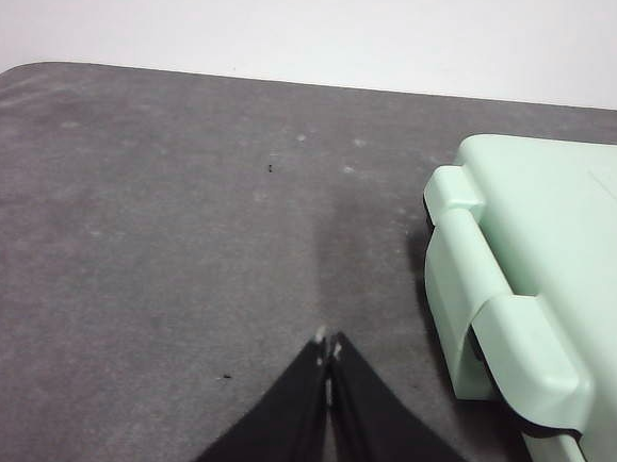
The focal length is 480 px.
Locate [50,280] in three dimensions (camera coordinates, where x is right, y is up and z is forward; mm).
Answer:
(-159, -31, 307)

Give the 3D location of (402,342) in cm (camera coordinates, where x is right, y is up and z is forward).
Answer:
(5.5, -6.6, 28.3)

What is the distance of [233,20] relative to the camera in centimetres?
64.6

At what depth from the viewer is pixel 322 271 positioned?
1.093ft

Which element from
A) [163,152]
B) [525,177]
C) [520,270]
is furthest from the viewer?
[163,152]

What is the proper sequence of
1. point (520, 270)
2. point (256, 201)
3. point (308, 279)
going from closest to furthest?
point (520, 270) → point (308, 279) → point (256, 201)

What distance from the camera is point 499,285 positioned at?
0.22m

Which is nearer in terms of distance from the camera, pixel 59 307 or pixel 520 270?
pixel 520 270

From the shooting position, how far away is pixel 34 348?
262 mm

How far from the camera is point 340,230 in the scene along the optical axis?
0.38m

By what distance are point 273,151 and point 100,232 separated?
197 millimetres

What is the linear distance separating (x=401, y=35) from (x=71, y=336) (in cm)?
56.5

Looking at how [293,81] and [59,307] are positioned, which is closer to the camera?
[59,307]

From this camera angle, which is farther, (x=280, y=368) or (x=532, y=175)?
(x=532, y=175)

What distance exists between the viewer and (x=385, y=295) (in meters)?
0.32

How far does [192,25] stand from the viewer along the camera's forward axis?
0.65m

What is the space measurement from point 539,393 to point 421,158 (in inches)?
14.31

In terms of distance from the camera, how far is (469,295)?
0.22m

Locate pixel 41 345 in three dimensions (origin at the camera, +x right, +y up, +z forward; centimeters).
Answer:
(-14.2, -6.1, 26.4)

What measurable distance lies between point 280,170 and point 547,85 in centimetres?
46.9

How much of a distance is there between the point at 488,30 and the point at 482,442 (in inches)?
23.09

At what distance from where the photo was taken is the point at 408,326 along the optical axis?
295mm

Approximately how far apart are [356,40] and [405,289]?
44.9 cm
